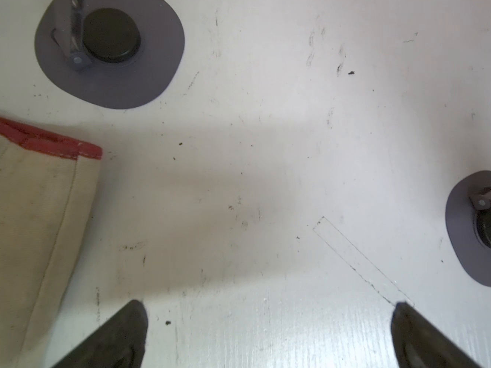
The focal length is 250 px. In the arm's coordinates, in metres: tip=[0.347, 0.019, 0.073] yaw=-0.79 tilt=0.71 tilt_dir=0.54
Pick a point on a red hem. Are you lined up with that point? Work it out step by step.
Red hem: pixel (37, 140)
Where the gripper would land if it went straight down: (247, 286)
Gap right in the picture ≈ -0.115 m
Gap up in the picture ≈ 0.076 m
Picture right, in the arm's axes = (cos(yaw), sin(yaw)) = (cos(-0.79), sin(-0.79)) = (0.704, -0.710)
Picture up, in the arm's axes = (-sin(yaw), cos(yaw)) = (0.710, 0.704)
Move = gap right × picture right + gap up × picture up = -0.115 × (0.704, -0.710) + 0.076 × (0.710, 0.704) = (-0.027, 0.135) m
Target = tip + move = (0.347, 0.019) + (-0.027, 0.135) = (0.320, 0.154) m
Distance to move = √((-0.027)² + 0.135²) = 0.138 m
Lined up (within 0.02 m)? 0.138 ≥ 0.02, so no
